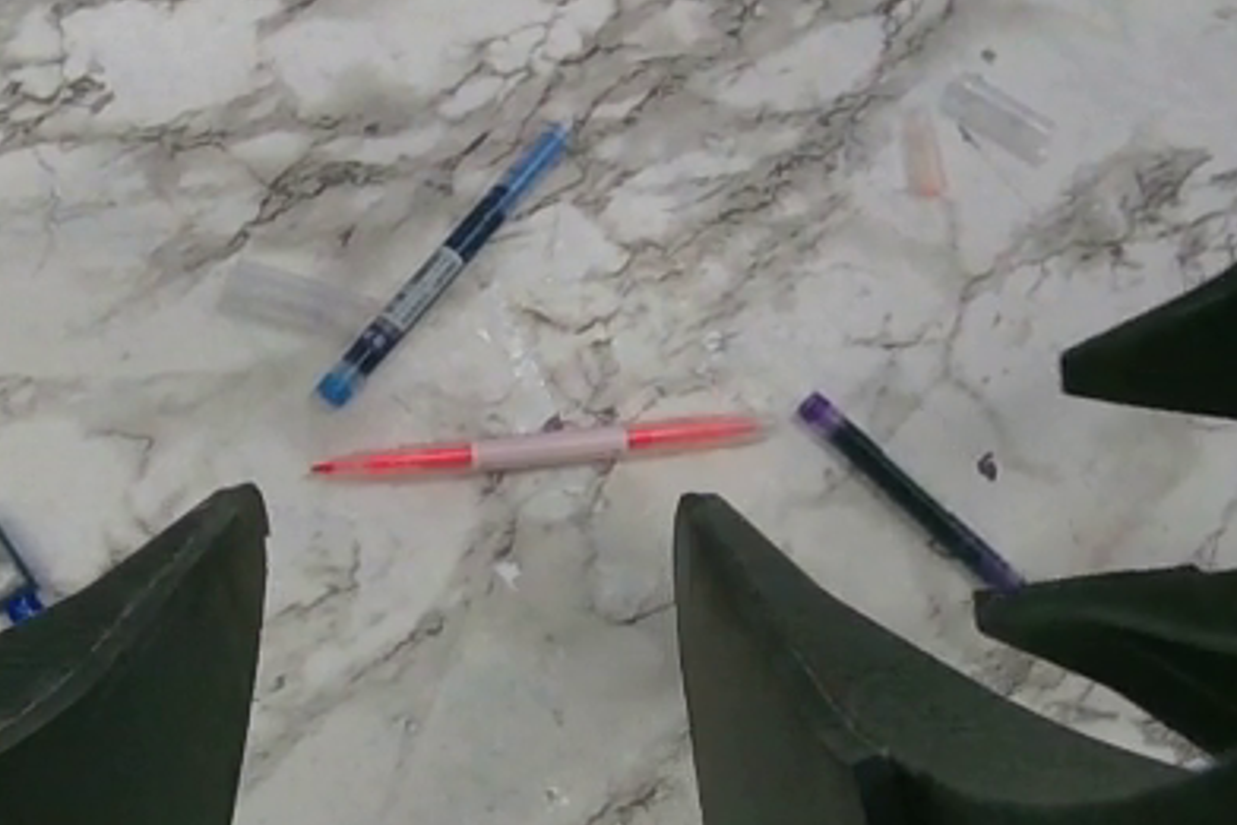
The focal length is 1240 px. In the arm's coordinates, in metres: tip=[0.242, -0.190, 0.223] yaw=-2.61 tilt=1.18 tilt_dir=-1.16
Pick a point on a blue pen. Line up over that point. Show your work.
Blue pen: at (393, 323)
Where the gripper would land: (294, 637)
Offset right in the image ≈ 0.022 m
Offset up in the image ≈ 0.089 m
Image right, in the arm's axes = (cos(yaw), sin(yaw)) = (cos(-2.61), sin(-2.61)) = (-0.862, -0.507)
Image up, in the arm's axes = (-sin(yaw), cos(yaw)) = (0.507, -0.862)
Move = offset right × image right + offset up × image up = 0.022 × (-0.862, -0.507) + 0.089 × (0.507, -0.862) = (0.026, -0.088) m
Goal = tip + move = (0.242, -0.190) + (0.026, -0.088) = (0.268, -0.278) m
Distance to move = √(0.026² + (-0.088)²) = 0.092 m
Already lined up (within 0.02 m)? 0.092 ≥ 0.02, so no
